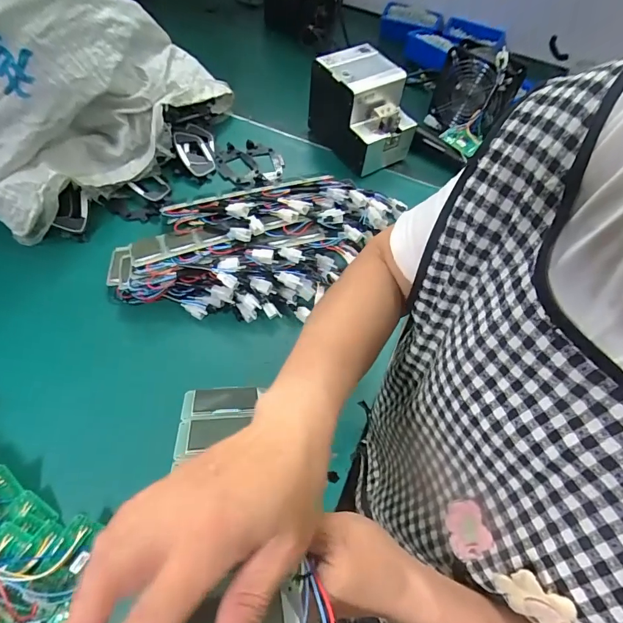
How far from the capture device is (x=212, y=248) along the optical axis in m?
0.596

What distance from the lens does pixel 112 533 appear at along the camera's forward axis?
181 mm

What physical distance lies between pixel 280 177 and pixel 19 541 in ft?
2.143

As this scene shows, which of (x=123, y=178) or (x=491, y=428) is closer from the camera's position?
(x=491, y=428)

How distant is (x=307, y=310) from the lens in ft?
1.965

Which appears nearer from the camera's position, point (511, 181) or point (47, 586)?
point (511, 181)

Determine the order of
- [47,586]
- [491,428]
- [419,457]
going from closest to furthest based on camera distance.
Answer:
[491,428] < [419,457] < [47,586]

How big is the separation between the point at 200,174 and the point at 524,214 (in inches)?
25.45

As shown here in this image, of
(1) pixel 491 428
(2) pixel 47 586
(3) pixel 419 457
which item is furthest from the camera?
(2) pixel 47 586

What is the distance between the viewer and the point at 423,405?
0.314 meters

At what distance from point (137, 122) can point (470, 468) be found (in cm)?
72.7

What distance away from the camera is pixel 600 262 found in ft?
0.658

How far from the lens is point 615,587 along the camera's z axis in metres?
0.183

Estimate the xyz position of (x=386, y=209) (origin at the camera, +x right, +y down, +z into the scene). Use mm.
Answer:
(129, -175, 688)

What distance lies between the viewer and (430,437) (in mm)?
313

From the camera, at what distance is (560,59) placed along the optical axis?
1010 mm

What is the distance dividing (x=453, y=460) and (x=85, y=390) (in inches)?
18.31

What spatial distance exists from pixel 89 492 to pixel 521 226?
53.8 cm

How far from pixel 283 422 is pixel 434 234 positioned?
175 millimetres

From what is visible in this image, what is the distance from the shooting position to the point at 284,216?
2.077 ft

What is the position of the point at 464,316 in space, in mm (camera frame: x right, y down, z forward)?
(107, 4, 280)

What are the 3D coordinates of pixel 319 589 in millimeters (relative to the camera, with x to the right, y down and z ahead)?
(4, 149, 215)

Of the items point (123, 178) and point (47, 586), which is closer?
point (47, 586)
